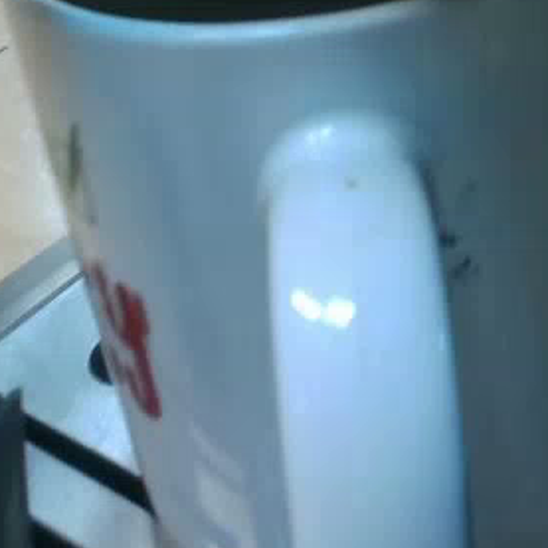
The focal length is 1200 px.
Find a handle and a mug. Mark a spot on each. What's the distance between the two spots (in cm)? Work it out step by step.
Handle: at (361, 333), depth ≈ 10.4 cm
Mug: at (325, 62), depth ≈ 12.0 cm
Offset across the image ≈ 2.5 cm
Depth offset = 12.0 - 10.4 = 1.6 cm
Distance = √(offset across the image² + depth offset²) = √(2.5² + 1.6²) = 3.0 cm
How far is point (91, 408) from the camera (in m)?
0.21
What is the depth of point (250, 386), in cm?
14.5
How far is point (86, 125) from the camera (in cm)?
13.3
